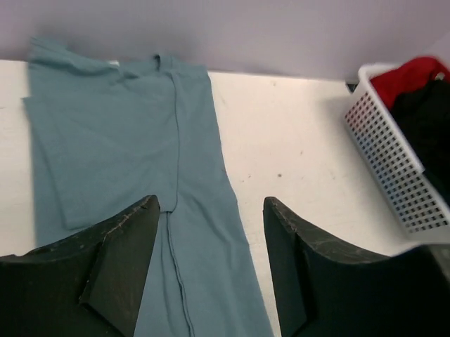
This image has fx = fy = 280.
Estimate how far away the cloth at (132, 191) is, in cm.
34.6
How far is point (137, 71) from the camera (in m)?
0.426
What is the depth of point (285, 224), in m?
0.101
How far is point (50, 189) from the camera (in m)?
0.318
